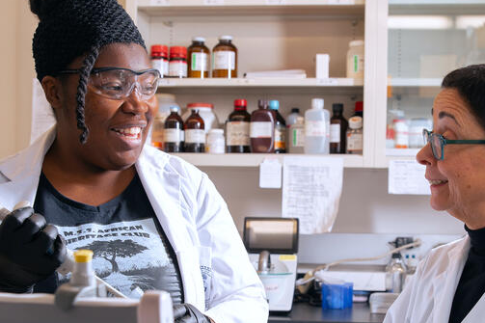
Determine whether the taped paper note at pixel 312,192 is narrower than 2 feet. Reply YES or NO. YES
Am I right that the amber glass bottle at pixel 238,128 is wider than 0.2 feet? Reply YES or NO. YES
